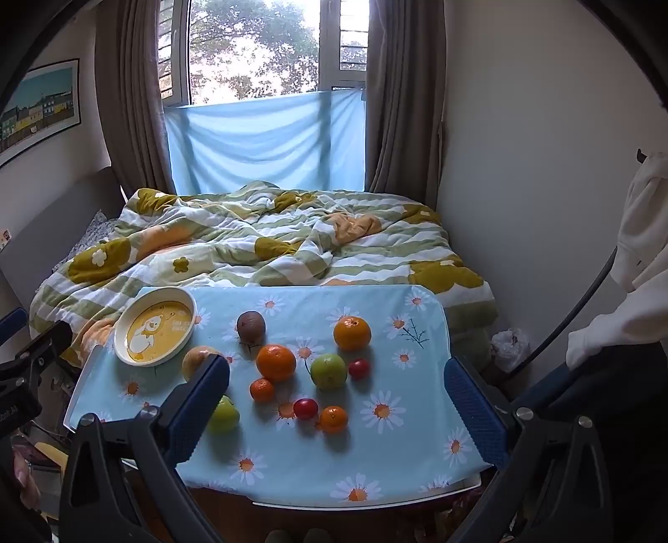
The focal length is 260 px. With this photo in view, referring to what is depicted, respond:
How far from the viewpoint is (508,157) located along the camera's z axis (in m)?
0.693

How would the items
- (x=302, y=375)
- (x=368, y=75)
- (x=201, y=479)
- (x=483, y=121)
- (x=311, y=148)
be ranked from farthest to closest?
(x=311, y=148) > (x=368, y=75) > (x=483, y=121) > (x=302, y=375) > (x=201, y=479)

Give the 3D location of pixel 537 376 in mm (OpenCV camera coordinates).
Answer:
(643, 288, 589)

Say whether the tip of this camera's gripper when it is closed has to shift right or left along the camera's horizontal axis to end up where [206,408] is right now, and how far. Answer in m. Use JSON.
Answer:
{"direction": "left", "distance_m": 0.053}

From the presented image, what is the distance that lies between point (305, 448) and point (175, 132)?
185.2 cm

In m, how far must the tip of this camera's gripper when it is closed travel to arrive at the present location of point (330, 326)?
0.322

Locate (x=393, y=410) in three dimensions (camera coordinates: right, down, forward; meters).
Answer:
(0.084, 0.179, 0.331)

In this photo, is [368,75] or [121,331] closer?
[121,331]

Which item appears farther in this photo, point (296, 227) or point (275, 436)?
point (296, 227)

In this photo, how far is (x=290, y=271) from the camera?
0.754m

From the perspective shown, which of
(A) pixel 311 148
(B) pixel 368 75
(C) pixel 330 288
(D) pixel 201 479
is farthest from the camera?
(A) pixel 311 148

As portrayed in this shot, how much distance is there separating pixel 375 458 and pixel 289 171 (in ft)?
5.279

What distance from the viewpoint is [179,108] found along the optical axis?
112.8 cm

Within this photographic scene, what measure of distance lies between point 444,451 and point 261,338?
0.342 meters

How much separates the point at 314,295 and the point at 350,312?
8.2cm

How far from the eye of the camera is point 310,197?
4.234 ft

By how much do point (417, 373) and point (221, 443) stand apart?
31.4 centimetres

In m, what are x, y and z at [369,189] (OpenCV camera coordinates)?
(0.218, -0.609, 1.532)

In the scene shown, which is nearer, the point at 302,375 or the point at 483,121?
the point at 302,375

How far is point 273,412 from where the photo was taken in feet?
1.073

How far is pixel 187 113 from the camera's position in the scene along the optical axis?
3.843 ft

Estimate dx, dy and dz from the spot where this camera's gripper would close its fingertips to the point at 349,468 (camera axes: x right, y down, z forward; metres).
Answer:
(0.018, 0.196, 0.136)

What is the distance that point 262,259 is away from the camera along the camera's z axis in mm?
890

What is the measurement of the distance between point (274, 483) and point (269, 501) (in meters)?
0.028

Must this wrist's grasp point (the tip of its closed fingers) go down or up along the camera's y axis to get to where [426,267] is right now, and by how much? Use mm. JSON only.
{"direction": "up", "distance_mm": 93}

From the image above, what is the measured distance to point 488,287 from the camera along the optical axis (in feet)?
2.072

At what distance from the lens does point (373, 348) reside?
1.361ft
